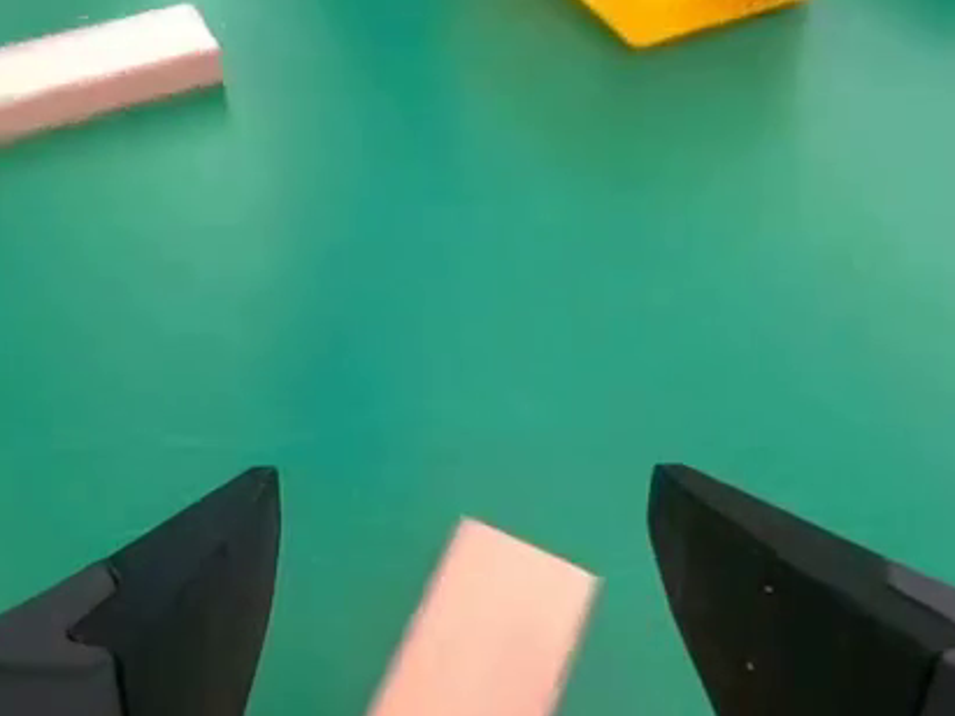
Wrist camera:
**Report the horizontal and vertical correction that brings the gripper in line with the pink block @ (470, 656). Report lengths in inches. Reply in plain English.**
0 inches to the right and 2 inches down, then it's aligned.

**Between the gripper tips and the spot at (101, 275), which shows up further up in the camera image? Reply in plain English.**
In the camera image, the spot at (101, 275) appears further up.

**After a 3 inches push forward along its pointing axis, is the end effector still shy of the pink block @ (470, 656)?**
no

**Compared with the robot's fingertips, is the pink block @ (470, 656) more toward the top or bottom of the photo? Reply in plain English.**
The pink block @ (470, 656) is nearer the bottom of the photo than the robot's fingertips.

